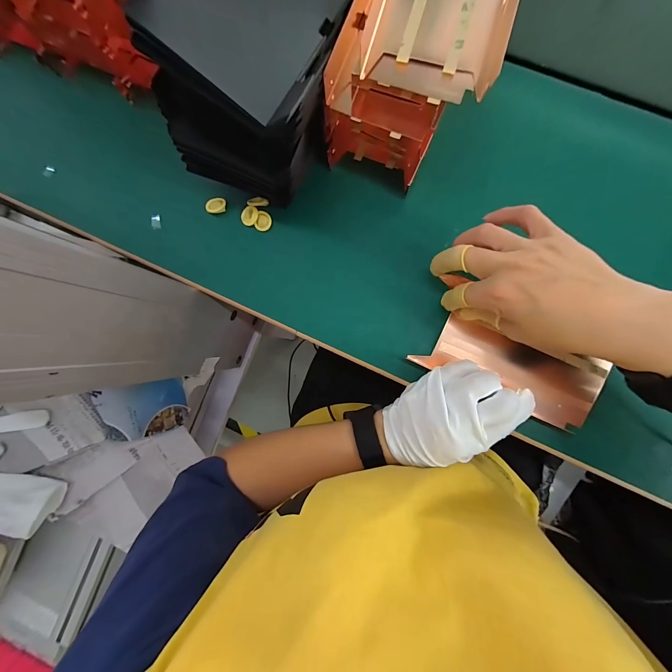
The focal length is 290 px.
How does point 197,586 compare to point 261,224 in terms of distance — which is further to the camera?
point 261,224

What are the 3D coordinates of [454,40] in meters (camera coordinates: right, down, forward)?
(0.080, -0.199, 0.193)

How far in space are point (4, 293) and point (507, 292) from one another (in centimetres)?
37.6

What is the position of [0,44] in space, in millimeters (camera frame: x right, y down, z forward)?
(-365, -317, 312)

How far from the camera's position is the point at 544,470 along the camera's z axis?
44.4cm

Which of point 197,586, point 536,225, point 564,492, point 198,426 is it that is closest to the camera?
point 197,586

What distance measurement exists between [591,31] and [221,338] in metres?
0.566

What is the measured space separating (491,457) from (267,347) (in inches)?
28.50

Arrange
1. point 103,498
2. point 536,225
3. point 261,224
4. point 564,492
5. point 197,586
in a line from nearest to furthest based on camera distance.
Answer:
point 197,586 → point 536,225 → point 261,224 → point 103,498 → point 564,492

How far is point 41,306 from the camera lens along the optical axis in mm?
267

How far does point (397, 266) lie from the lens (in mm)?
319

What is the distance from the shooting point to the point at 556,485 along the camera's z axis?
0.666 meters

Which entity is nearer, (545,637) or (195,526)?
(545,637)

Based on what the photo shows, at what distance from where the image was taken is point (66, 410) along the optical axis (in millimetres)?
342

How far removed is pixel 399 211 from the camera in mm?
303

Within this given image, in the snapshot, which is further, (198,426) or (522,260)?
(198,426)

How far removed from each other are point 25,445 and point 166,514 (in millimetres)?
236

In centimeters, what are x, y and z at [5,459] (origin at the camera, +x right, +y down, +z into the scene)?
(-37.4, 13.9, 32.4)

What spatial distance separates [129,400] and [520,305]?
0.359 meters

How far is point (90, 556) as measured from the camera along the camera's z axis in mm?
373

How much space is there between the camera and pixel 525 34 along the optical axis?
1.099 feet

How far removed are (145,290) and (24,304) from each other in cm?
10.6

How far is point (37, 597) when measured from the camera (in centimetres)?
36.7
